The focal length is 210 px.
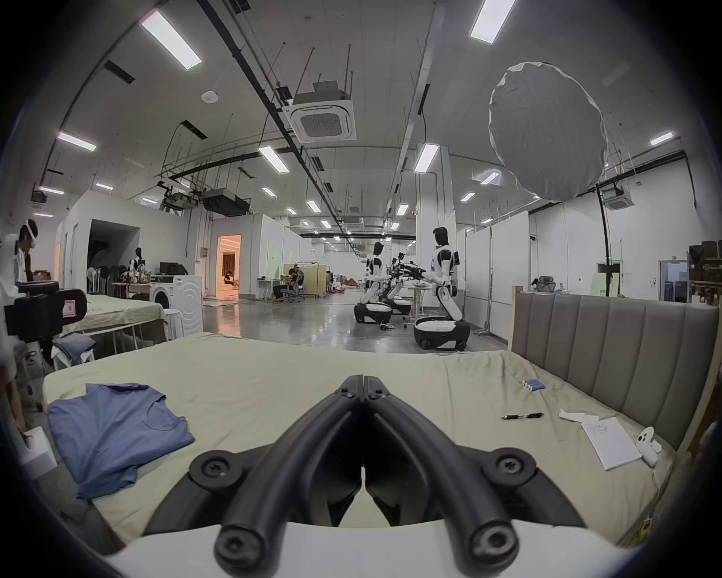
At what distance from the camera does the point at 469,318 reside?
3.835 m

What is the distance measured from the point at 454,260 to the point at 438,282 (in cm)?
37.5

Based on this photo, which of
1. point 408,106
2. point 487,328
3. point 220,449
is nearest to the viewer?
point 220,449

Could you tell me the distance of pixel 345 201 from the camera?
898.4 cm

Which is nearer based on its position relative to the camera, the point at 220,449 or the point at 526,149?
the point at 220,449

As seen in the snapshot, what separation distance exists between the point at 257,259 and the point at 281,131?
472.0 centimetres

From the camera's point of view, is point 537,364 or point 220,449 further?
point 537,364

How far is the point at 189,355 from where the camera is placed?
77.3cm

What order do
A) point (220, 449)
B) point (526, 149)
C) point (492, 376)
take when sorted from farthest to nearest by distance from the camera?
point (526, 149), point (492, 376), point (220, 449)

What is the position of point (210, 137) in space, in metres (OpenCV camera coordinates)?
(-4.650, -4.682, 4.418)

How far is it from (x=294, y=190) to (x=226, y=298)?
17.285 feet

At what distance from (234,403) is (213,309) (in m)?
5.584

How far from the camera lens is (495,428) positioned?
41.4 centimetres

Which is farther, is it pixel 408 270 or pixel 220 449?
pixel 408 270

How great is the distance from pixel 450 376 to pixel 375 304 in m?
3.308

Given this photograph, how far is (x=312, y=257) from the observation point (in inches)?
346.35

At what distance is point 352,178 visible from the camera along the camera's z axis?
25.922 ft

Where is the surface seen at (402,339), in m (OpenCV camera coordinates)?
(0.607, 0.729, 3.027)

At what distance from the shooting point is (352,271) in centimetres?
844.5

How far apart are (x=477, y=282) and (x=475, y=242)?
764mm

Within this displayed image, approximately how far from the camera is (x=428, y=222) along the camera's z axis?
604.3 cm

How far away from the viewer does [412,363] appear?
951mm

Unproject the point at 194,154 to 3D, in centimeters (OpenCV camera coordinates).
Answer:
(-578.6, -470.8, 495.2)
